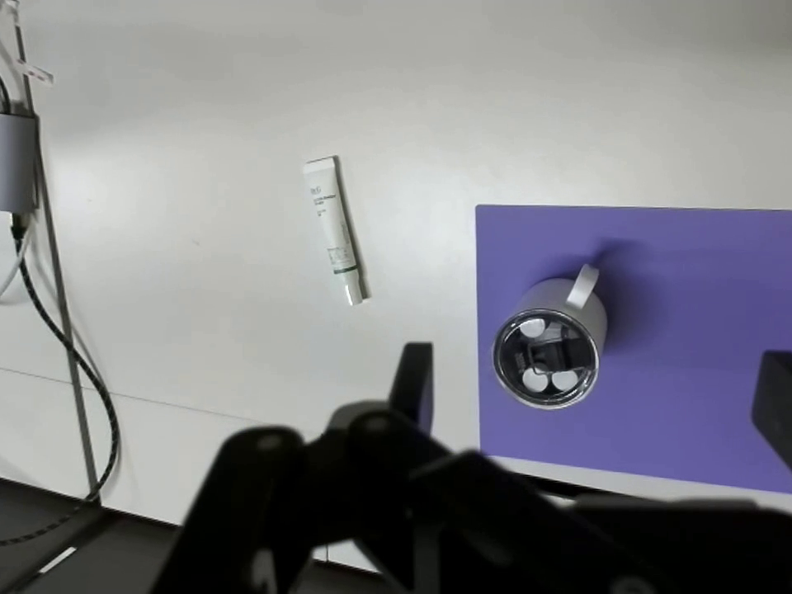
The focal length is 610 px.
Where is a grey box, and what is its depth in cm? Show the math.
Location: (6, 161)
Opposite edges: (5, 114), (5, 211)
Size in pixels = 211 − 114 = 97 px
Physical size ≈ 10.5 cm
Distance from the camera = focal length × physical size ÷ size in pixels = 610 × 10.5 ÷ 97 = 66.0 cm
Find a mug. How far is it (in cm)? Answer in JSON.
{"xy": [588, 308], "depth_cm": 49.8}
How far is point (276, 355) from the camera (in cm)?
66.5
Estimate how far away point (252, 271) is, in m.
0.640
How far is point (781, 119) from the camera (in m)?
0.473
